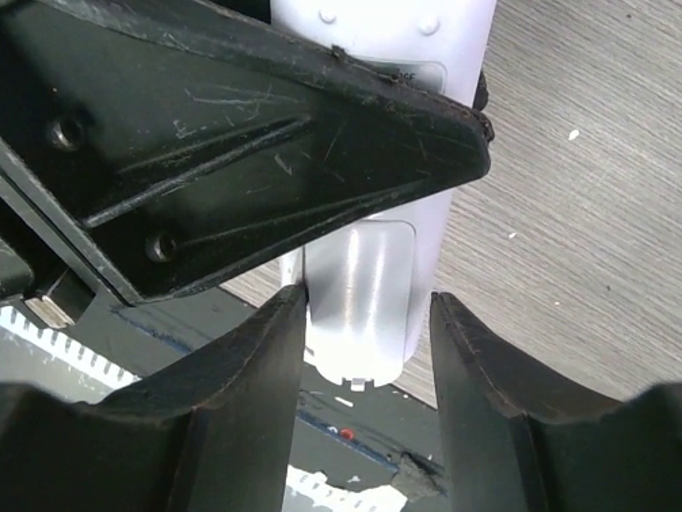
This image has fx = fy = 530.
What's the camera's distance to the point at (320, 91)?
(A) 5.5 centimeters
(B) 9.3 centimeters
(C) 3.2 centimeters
(B) 9.3 centimeters
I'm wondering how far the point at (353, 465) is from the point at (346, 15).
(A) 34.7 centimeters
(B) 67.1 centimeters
(A) 34.7 centimeters
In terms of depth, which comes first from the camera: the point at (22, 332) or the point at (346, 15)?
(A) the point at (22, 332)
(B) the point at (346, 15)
(B) the point at (346, 15)
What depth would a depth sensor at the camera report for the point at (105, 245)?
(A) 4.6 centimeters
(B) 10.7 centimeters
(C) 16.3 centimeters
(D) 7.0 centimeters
(B) 10.7 centimeters
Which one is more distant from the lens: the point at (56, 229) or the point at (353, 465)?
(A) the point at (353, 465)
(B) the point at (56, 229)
(A) the point at (353, 465)
